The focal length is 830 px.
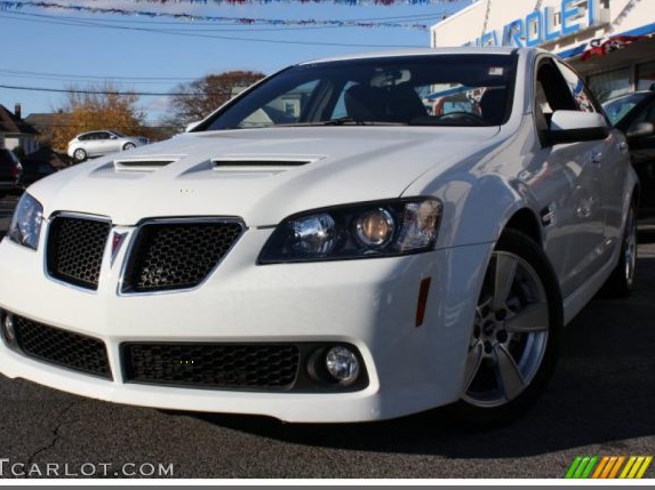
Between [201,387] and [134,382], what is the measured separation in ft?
0.82

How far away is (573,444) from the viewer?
3.00 meters

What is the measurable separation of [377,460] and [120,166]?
1.55 metres

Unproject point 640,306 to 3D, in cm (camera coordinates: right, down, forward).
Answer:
(208, 41, 551)

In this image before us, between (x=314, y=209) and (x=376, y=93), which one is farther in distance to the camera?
(x=376, y=93)

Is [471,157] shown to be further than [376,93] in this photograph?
No

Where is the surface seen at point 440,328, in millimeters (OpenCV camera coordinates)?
(369, 272, 2703)

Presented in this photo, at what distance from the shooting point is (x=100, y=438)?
3.07 metres

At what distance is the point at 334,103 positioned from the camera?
14.0ft

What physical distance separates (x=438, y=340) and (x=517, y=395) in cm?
65

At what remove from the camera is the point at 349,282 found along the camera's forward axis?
101 inches

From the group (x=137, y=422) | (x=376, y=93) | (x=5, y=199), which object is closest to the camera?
(x=137, y=422)

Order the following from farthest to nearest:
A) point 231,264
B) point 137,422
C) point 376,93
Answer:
point 376,93
point 137,422
point 231,264

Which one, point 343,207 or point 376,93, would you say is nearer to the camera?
point 343,207

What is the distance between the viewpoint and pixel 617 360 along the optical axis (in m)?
4.19

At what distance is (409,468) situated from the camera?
278 centimetres

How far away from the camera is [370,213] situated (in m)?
2.70

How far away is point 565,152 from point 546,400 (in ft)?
4.01

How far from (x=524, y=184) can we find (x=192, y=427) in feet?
5.34

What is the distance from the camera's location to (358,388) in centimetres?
267

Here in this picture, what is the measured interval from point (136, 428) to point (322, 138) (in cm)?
140

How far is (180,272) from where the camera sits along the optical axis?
2.72m

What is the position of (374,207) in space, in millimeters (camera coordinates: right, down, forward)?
(153, -123, 2704)
